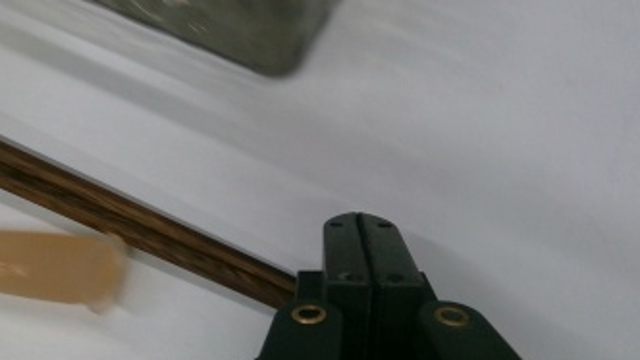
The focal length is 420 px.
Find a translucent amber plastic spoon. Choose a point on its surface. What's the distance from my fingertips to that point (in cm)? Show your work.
Where the fingertips would meet: at (346, 240), depth ≈ 11.2 cm
Translucent amber plastic spoon: at (39, 266), depth ≈ 11.2 cm
Forward = object depth - fingertip depth = 11.2 - 11.2 = 0.0 cm
Right of the fingertips ≈ -8.3 cm
Down from the fingertips ≈ 0.7 cm
Total distance = √(forward² + right² + down²) = √(0.0² + (-8.3)² + 0.7²) = 8.3 cm
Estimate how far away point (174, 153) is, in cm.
13.7
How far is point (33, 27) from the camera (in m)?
0.151
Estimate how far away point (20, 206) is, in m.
0.127
